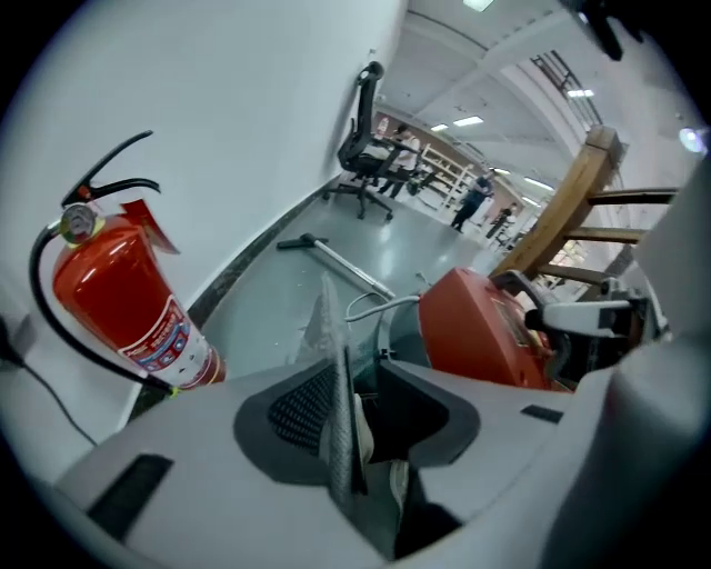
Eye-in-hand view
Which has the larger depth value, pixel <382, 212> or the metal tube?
pixel <382, 212>
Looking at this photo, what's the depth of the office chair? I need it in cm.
roughly 104.5 centimetres
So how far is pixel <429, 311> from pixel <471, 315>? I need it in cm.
roughly 5.0 centimetres
